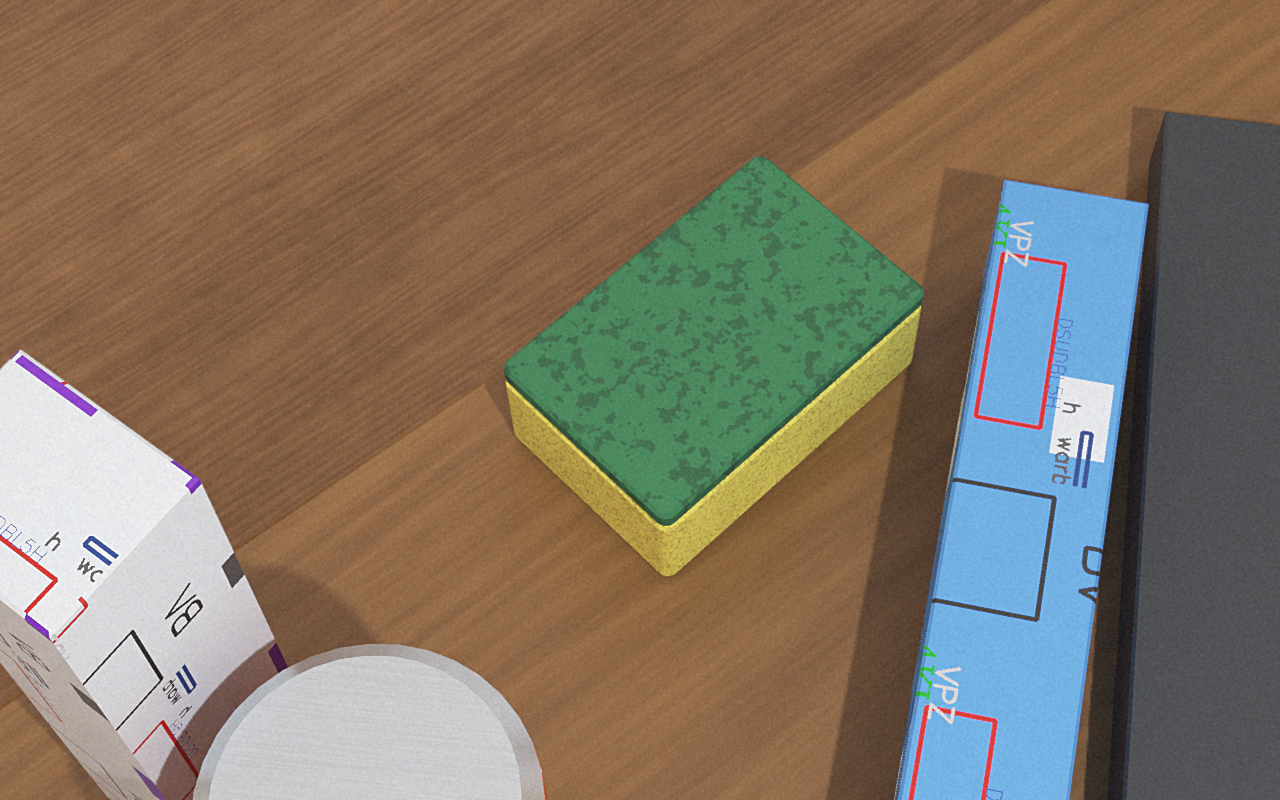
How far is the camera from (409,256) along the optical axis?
1.549 m

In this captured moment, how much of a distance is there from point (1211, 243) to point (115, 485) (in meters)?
0.310

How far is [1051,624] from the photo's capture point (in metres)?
0.488

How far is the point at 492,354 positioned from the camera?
1.509m

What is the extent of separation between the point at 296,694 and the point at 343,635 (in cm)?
13.7

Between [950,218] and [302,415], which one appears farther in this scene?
[302,415]

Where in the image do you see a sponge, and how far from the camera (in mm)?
(713, 362), 533 mm

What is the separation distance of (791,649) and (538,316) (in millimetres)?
1000

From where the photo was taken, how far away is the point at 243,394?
1.499 meters

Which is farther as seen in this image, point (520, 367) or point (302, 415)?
point (302, 415)

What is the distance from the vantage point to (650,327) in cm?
53.8

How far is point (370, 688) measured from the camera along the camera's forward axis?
1.328ft

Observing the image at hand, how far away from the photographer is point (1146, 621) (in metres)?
0.510

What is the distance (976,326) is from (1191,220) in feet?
0.213

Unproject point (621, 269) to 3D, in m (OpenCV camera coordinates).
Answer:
(-0.005, -0.033, 0.547)

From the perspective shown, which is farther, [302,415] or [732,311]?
[302,415]

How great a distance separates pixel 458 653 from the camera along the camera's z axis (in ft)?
1.766

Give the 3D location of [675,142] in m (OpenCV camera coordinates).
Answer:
(0.026, -0.191, 1.590)
